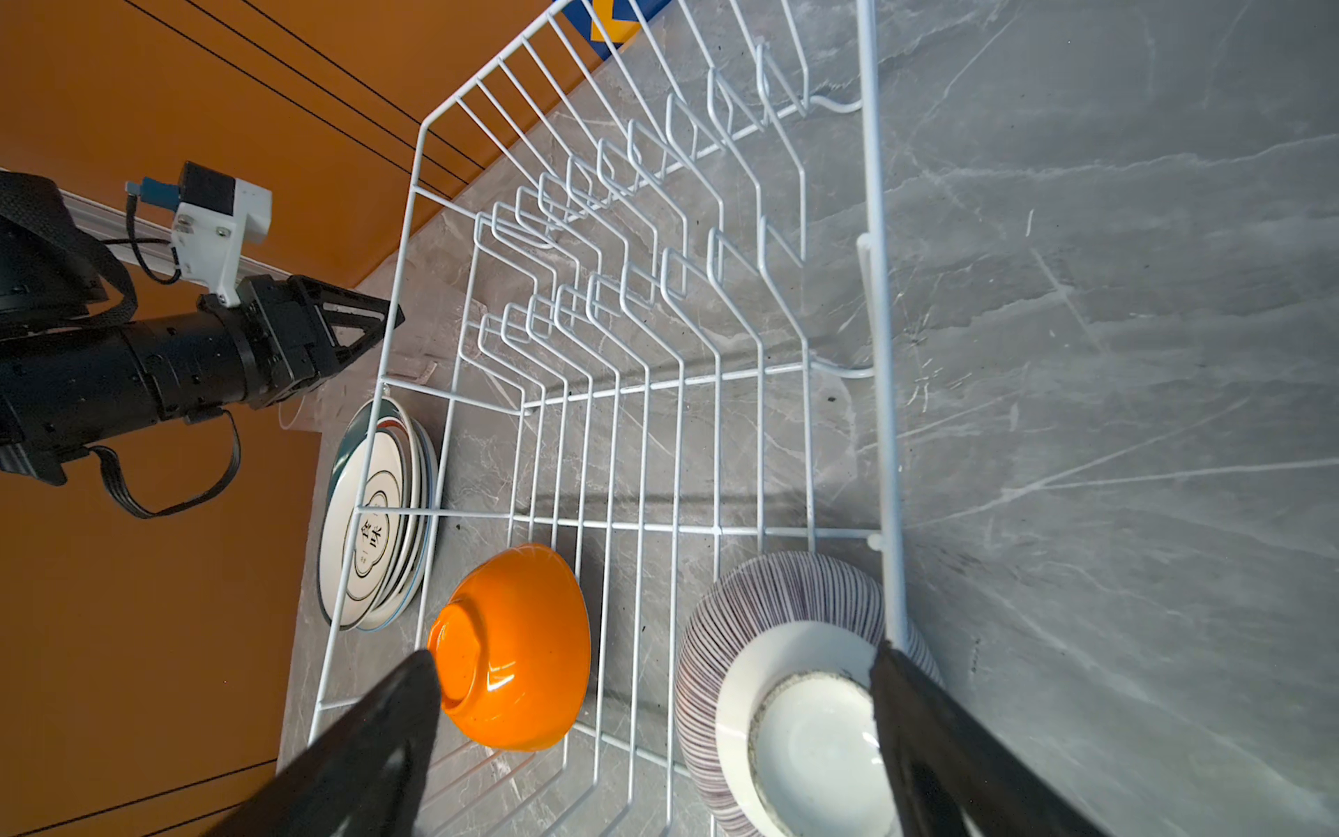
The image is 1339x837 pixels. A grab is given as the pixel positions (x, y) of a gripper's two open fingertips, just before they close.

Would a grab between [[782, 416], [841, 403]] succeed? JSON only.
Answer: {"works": true}

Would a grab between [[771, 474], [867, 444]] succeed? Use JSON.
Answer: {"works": true}

